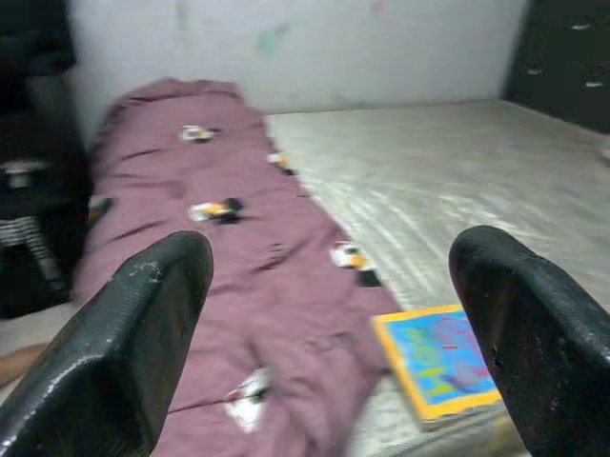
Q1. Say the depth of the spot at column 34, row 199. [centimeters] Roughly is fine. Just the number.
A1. 101

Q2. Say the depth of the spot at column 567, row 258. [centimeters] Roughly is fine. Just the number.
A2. 75

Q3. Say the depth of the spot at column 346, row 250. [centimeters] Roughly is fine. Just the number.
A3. 71

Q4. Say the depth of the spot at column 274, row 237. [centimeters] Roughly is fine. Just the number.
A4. 74

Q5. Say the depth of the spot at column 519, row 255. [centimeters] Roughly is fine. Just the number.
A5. 8

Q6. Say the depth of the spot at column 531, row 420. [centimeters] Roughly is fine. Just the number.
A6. 7

